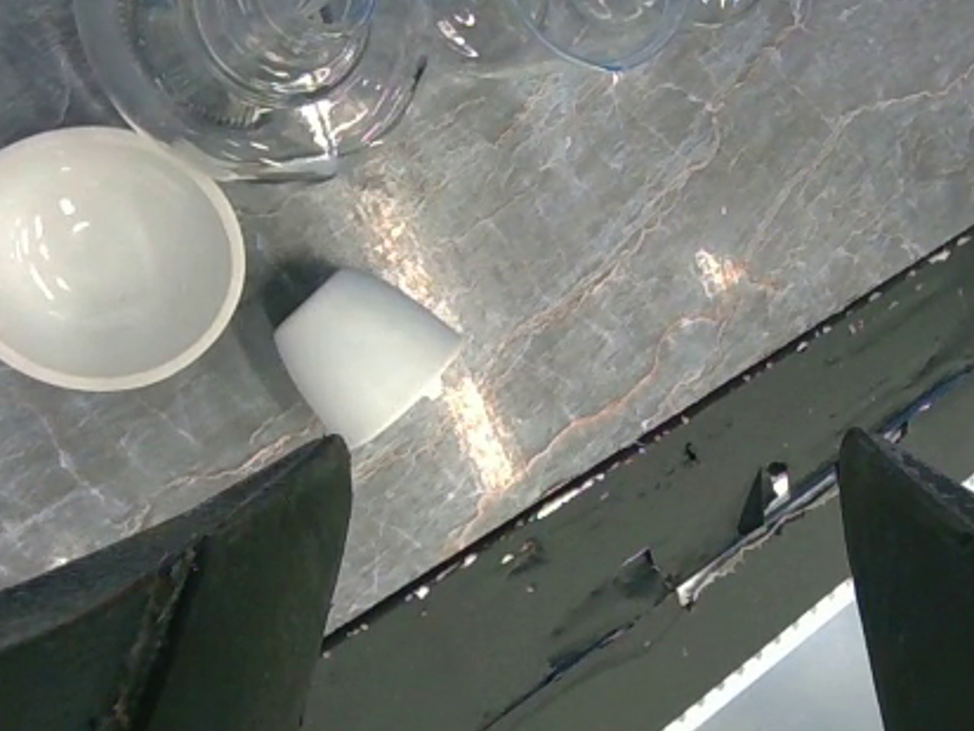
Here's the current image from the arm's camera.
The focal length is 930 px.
- camera depth of the white bowl at (88, 248) (cm): 22
- camera depth of the small white cup at (366, 352) (cm): 25
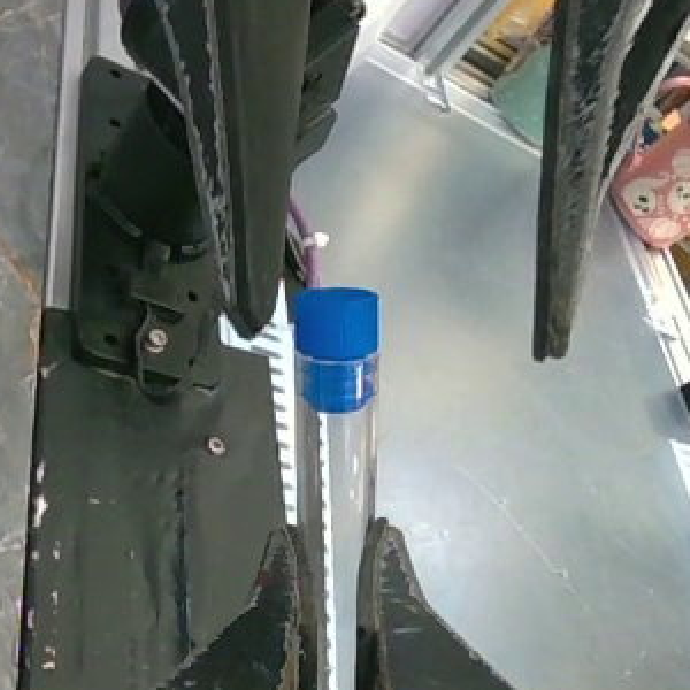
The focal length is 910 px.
- camera depth of the blue cap at (336, 320) (cm): 13
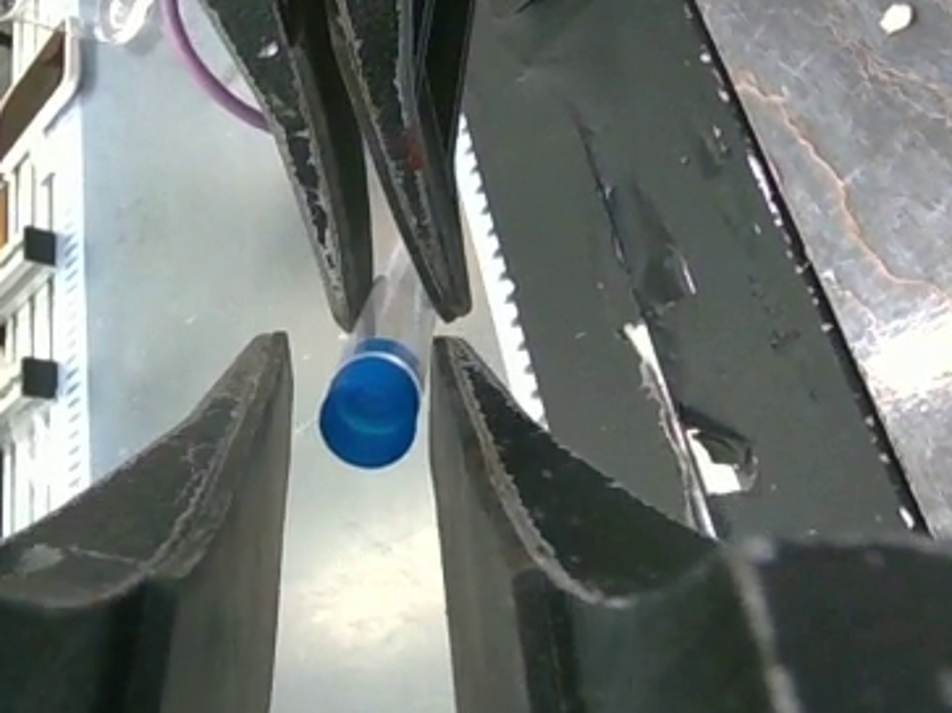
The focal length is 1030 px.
- camera depth of the blue cap at (371, 407) (cm): 13
